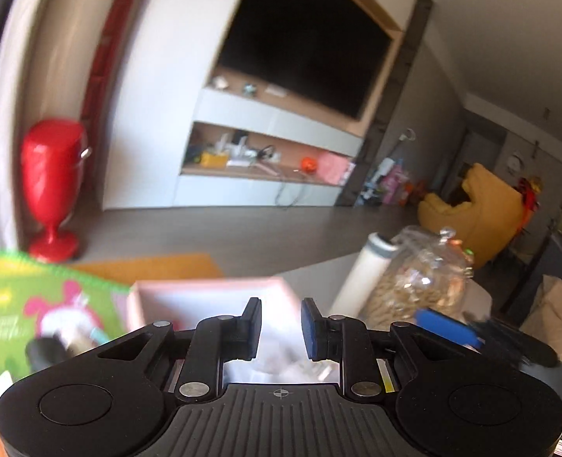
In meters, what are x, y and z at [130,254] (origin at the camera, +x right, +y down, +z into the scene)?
(-0.726, 0.123, 1.276)

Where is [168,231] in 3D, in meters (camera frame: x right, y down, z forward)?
(-0.639, 0.012, 1.569)

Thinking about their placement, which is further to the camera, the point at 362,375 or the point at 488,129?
the point at 488,129

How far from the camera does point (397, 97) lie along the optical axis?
9.107ft

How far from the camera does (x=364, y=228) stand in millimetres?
2883

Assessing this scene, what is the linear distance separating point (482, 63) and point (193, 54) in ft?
13.65

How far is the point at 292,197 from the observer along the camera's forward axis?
2484mm

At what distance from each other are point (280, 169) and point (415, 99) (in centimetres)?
203.8

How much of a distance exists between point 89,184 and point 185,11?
1.14 m

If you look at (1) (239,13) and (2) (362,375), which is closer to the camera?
(2) (362,375)

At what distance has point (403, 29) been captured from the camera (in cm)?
219.2

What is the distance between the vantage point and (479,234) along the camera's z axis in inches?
67.62

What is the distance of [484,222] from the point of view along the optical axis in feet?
5.45

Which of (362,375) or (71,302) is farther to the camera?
(71,302)

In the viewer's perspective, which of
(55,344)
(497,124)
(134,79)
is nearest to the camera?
(55,344)

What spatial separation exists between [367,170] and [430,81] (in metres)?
1.60

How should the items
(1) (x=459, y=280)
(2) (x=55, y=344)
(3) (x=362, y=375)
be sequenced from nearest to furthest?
(3) (x=362, y=375) → (2) (x=55, y=344) → (1) (x=459, y=280)

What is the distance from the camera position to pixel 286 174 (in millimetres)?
2434

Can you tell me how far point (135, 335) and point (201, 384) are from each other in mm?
36

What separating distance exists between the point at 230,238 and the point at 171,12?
1.36 metres

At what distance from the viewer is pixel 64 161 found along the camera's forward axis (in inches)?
30.84

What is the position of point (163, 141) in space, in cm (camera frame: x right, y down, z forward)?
(-65.6, -48.6, 149.3)

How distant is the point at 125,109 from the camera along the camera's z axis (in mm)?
1260
